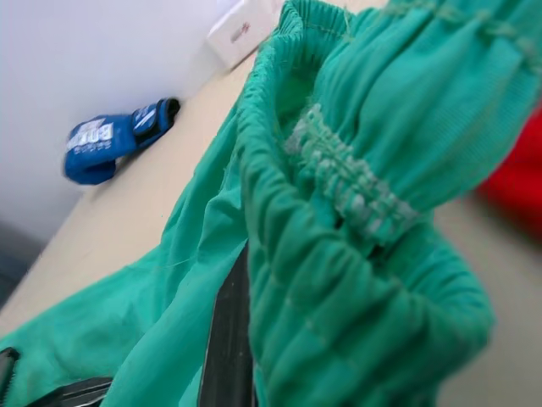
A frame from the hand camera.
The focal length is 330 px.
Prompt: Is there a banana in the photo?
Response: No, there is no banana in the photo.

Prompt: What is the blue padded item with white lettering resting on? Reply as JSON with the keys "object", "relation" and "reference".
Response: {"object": "blue padded item with white lettering", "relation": "on", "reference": "pale flat surface"}

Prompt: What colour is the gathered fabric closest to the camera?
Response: The gathered fabric is green.

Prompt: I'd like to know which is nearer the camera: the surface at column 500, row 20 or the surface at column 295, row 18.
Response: surface at column 500, row 20

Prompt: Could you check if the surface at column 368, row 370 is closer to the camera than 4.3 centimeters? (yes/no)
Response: no

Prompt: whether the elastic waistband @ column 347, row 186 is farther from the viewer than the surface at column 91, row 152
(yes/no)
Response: no

